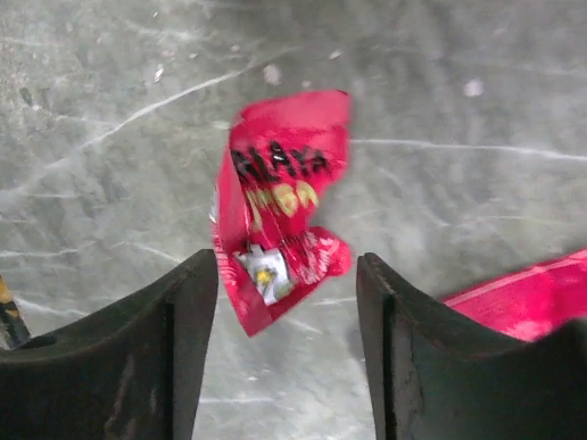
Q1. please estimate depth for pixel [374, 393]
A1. ~0.116 meters.

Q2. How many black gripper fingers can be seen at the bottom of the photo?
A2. There are two black gripper fingers.

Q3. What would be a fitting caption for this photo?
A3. A gripper hovers over a crumpled red-pink wrapper on a grey, marbled surface.

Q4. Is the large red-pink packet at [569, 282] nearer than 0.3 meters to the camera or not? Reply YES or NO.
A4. YES.

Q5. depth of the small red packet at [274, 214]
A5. ~0.158 meters.

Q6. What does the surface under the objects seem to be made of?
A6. Stone or a stone-like material

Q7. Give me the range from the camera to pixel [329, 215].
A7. ~0.205 meters.

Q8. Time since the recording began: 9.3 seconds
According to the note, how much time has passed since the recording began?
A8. 9.3 seconds have passed since the recording began.

